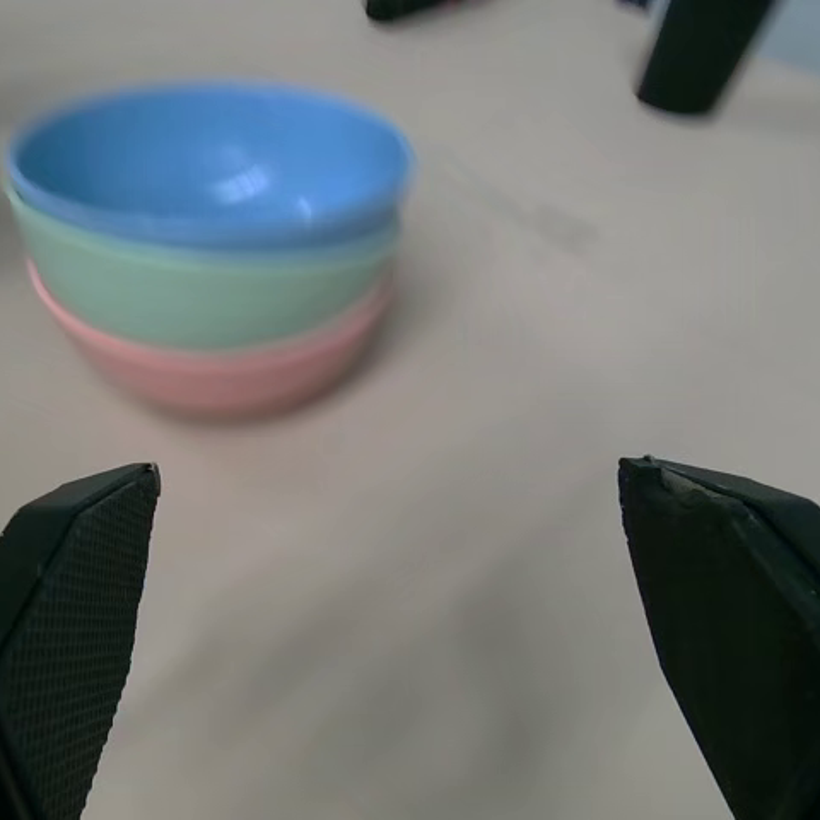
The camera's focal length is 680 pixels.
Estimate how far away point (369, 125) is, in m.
0.27
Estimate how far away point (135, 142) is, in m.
0.27
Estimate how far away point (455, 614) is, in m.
0.21
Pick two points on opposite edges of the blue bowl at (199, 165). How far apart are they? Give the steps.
Real span: about 14.1 cm
Endpoints: (9, 165), (412, 165)
Span in the image = 412 - 9 = 403 px
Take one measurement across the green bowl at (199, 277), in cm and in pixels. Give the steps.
Real span: about 10.7 cm
Endpoints: (35, 264), (367, 291)
Span in the image = sqrt((367 - 35)^2 + (291 - 264)^2) = 333 px
